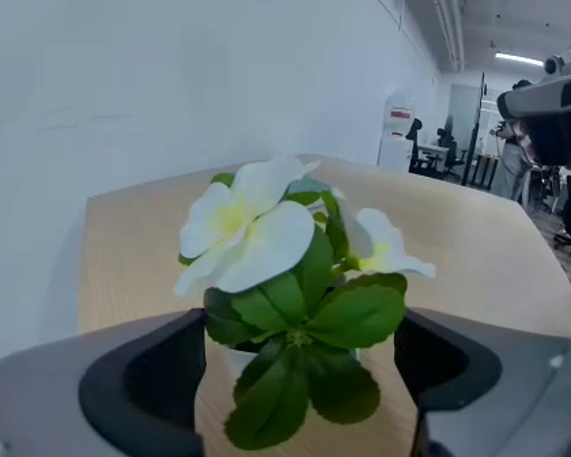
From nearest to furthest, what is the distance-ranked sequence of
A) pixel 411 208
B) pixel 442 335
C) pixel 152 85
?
1. pixel 442 335
2. pixel 411 208
3. pixel 152 85

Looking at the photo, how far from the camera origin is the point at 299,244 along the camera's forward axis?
7.8 centimetres

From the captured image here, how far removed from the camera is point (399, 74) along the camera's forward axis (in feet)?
5.525

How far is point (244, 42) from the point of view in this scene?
62.4cm

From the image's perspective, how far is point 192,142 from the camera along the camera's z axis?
2.185ft

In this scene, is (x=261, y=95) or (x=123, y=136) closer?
(x=123, y=136)

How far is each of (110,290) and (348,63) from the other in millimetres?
1597

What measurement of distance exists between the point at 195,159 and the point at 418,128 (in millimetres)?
2724

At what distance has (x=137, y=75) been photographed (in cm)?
45.3

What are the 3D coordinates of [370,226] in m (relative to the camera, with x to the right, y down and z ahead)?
(0.043, -0.001, 0.100)

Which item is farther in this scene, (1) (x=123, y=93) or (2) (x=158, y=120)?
(2) (x=158, y=120)

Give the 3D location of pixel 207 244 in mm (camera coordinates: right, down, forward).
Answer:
(-37, 8, 94)

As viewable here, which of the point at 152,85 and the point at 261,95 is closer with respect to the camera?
the point at 152,85

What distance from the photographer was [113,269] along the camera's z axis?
0.732 feet

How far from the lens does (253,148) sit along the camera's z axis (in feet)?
2.815

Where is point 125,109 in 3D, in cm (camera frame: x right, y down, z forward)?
(-48.5, -34.8, 47.4)

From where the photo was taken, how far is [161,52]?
0.464m

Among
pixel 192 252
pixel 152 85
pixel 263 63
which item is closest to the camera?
pixel 192 252

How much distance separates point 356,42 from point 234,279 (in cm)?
171.7

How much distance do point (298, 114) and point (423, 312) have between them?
108.3cm

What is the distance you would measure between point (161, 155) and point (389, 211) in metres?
0.701

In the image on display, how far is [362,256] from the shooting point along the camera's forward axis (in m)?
0.090

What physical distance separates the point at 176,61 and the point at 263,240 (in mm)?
774
